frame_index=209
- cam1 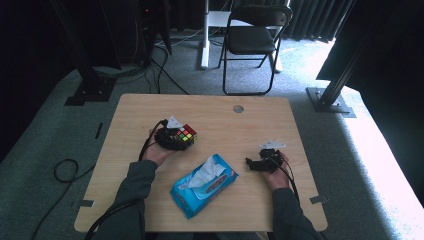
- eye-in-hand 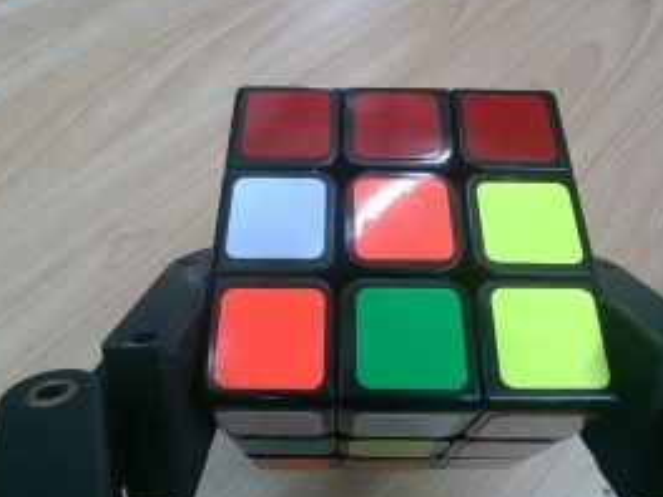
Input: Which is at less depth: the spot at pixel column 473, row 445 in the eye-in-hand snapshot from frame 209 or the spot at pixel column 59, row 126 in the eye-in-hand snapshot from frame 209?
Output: The spot at pixel column 473, row 445 in the eye-in-hand snapshot from frame 209
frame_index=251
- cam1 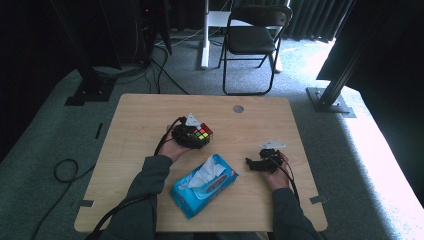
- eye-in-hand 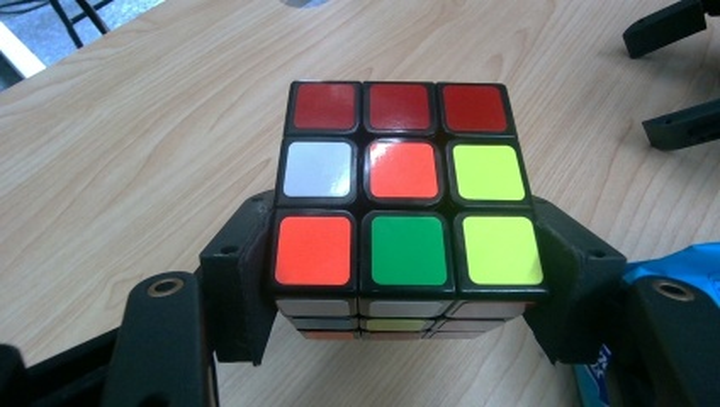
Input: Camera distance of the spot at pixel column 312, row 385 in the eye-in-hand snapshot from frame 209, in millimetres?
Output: Around 76 mm
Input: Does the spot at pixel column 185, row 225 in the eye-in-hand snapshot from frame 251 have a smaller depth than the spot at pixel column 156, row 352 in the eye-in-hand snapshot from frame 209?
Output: No
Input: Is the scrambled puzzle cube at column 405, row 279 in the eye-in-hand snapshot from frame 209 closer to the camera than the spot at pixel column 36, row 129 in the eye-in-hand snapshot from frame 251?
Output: Yes
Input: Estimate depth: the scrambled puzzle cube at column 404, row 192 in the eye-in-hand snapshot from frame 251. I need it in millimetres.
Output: Around 86 mm
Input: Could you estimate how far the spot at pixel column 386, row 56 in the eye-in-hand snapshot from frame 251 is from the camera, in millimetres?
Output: Around 262 mm
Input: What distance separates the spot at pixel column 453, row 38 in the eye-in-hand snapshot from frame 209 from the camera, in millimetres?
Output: Around 259 mm
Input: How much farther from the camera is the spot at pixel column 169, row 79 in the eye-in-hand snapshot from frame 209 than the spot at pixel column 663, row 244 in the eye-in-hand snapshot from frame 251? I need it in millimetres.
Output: 63 mm
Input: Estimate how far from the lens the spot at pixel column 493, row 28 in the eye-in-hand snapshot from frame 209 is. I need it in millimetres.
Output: Around 262 mm
